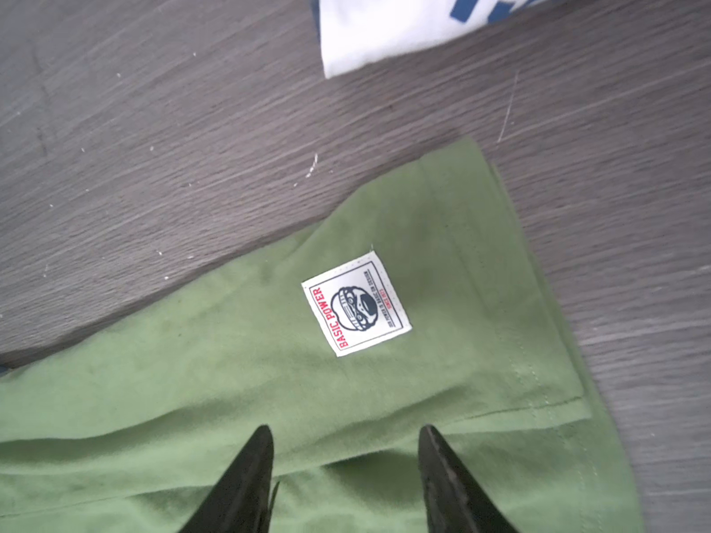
<question>What's the range from the camera to the spot at pixel (160, 155)?
[A] 17.2 centimetres
[B] 9.8 centimetres
[C] 5.6 centimetres</question>
<answer>A</answer>
<question>Tell me by how much the spot at pixel (93, 292) is farther from the camera than the spot at pixel (391, 215).
[A] 0.7 centimetres
[B] 2.7 centimetres
[C] 5.2 centimetres
[D] 1.4 centimetres</question>
<answer>C</answer>
<question>How far back from the lens is the white woven label seen at (356, 305)?
[A] 14.6 centimetres
[B] 4.7 centimetres
[C] 25.6 centimetres
[D] 8.3 centimetres</question>
<answer>A</answer>
<question>How far into the scene is the spot at pixel (293, 347), counting from the camera?
[A] 22.2 centimetres
[B] 11.3 centimetres
[C] 8.0 centimetres
[D] 15.8 centimetres</question>
<answer>D</answer>
<question>What's the depth of the spot at pixel (252, 116) in this frame?
[A] 8.7 centimetres
[B] 50.4 centimetres
[C] 28.1 centimetres
[D] 15.6 centimetres</question>
<answer>D</answer>
<question>How far does the spot at pixel (495, 318) lie from the point of view of this shot?
[A] 25.1 centimetres
[B] 13.6 centimetres</question>
<answer>B</answer>
